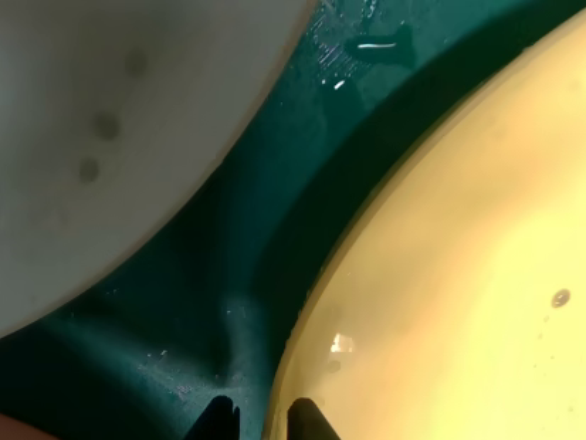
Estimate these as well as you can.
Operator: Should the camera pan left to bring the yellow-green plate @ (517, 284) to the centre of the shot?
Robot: No.
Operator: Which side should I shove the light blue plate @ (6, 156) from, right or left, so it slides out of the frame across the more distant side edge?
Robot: Left.
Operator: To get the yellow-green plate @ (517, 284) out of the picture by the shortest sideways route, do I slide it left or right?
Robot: Right.
